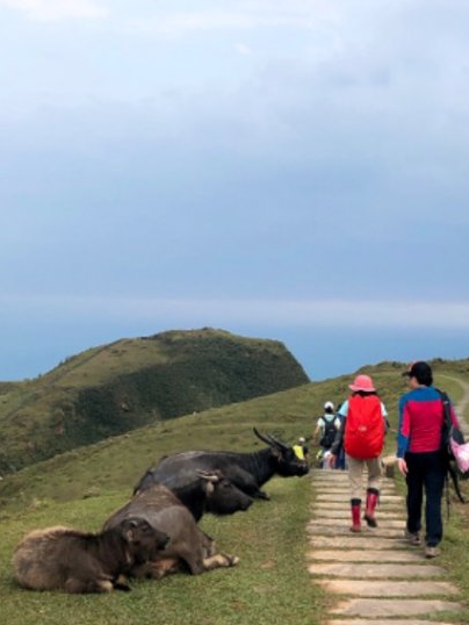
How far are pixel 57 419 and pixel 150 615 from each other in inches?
2867

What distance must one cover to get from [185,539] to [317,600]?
6.44 feet

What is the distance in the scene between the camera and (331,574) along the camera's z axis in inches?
396

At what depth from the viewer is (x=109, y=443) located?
48.9 metres

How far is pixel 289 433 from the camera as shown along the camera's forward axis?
37.8m

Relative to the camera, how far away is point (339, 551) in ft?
37.0

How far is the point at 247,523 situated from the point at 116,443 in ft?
115

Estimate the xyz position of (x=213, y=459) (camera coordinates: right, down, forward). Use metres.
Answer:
(-0.38, 2.66, 14.77)

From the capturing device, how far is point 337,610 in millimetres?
8627

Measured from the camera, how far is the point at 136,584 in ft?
31.4

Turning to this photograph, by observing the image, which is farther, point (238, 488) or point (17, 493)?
point (17, 493)

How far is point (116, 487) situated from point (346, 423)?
2365 cm

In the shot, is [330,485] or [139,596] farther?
[330,485]

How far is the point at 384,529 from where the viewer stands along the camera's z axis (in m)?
12.8

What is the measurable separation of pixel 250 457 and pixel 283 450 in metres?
0.78

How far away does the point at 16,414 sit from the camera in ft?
265

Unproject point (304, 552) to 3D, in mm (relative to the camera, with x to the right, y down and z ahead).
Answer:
(968, 3307, 11205)

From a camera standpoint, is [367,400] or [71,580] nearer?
[71,580]

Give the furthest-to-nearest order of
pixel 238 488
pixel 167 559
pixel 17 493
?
pixel 17 493 > pixel 238 488 > pixel 167 559

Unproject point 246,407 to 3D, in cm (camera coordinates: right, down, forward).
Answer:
(78, 593, 5076)

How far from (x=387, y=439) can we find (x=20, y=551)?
1923cm

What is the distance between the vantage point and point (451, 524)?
13072 mm

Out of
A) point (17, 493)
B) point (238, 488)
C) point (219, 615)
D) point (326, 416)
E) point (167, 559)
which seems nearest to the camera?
point (219, 615)
